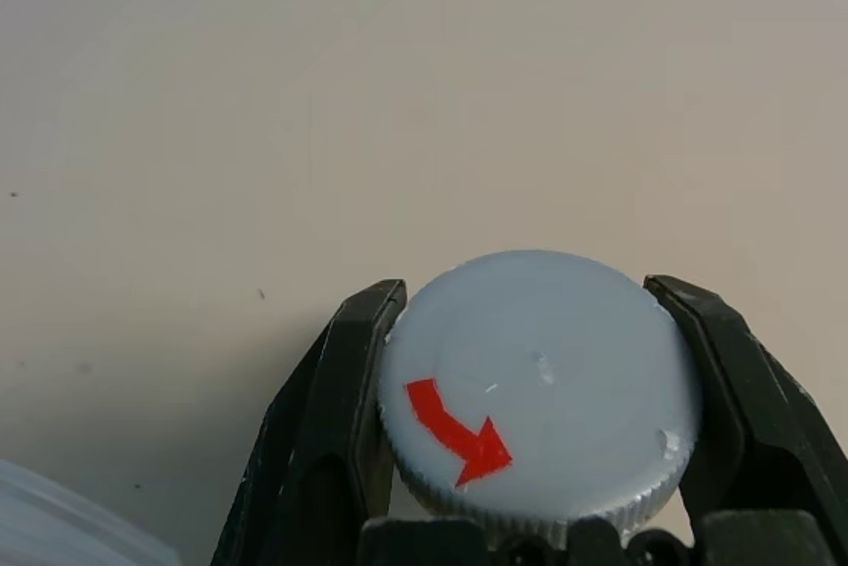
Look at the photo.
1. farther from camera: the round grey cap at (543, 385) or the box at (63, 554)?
the box
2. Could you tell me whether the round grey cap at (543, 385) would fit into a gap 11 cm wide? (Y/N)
Y.
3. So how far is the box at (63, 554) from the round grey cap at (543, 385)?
105 mm
